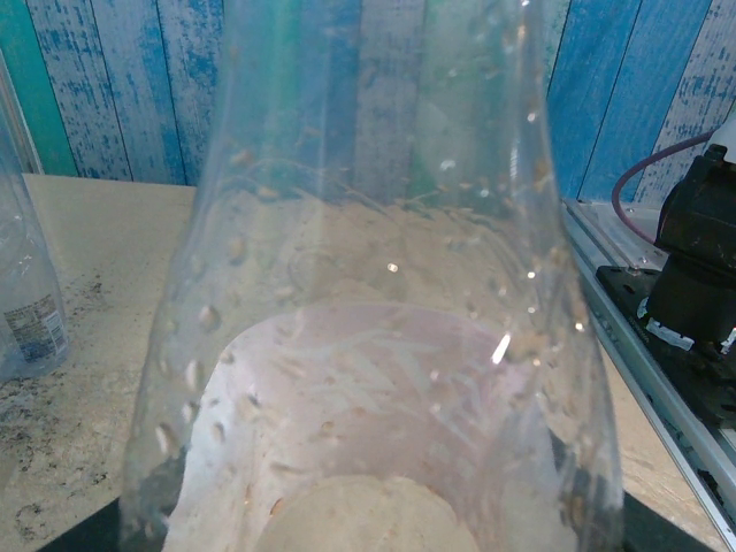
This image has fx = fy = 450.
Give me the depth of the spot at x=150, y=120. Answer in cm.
It's about 60.6 cm away.

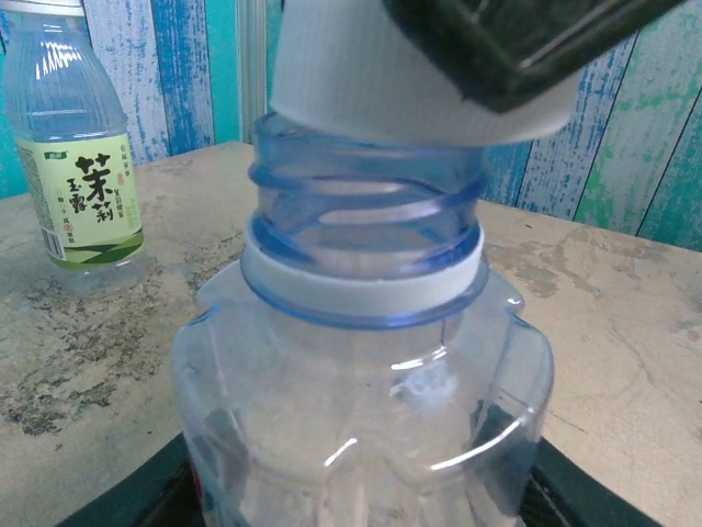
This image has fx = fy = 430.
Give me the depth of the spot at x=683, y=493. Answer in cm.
It's about 21.7 cm away.

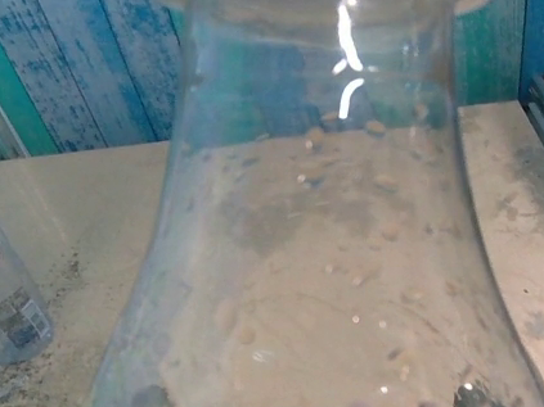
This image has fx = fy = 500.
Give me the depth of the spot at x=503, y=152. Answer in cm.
It's about 46.8 cm away.

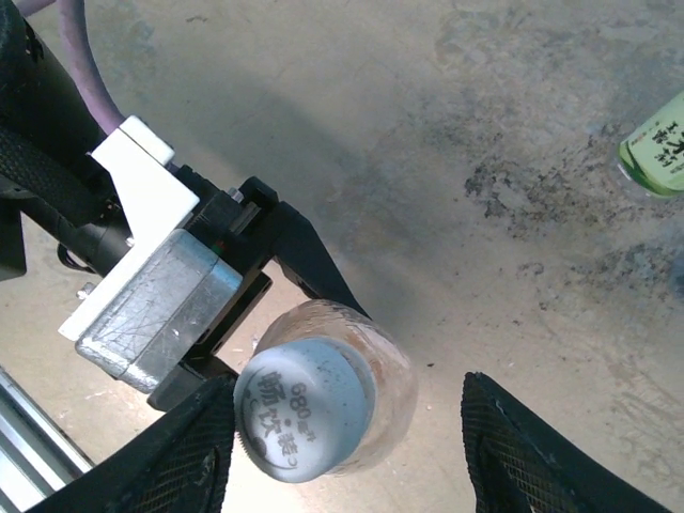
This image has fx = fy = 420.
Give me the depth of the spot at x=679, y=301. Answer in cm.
It's about 33.6 cm away.

